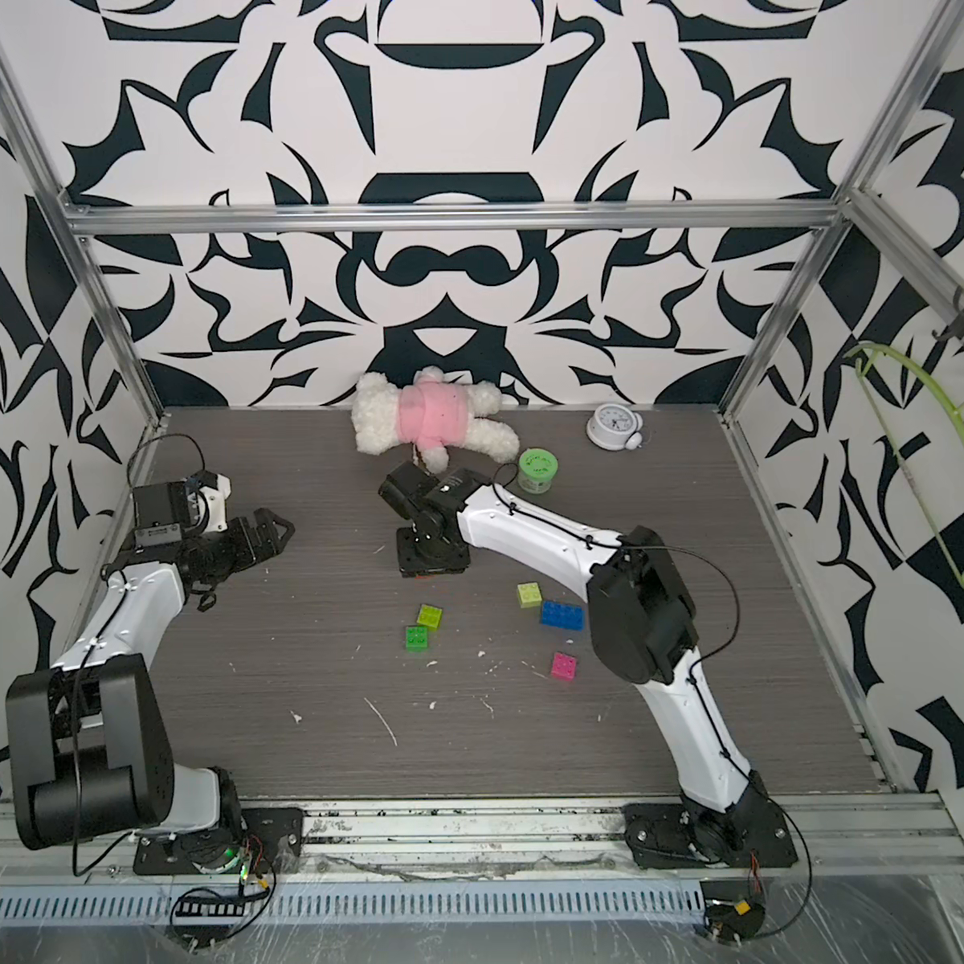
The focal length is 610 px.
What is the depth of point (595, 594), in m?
0.548
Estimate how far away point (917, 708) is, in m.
0.817
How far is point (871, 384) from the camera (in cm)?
89.8
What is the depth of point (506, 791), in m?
0.794
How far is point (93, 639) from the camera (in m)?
0.484
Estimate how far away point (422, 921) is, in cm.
70.4
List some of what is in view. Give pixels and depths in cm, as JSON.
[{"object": "green lego brick", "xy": [417, 635], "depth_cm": 90.9}, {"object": "yellow-green lego brick", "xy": [529, 594], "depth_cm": 95.6}, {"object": "green lidded jar", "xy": [539, 467], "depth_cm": 107.7}, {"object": "white alarm clock", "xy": [614, 425], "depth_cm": 116.3}, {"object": "white teddy bear pink shirt", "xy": [432, 414], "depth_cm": 109.9}, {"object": "pink lego brick", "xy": [565, 666], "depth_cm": 88.0}]
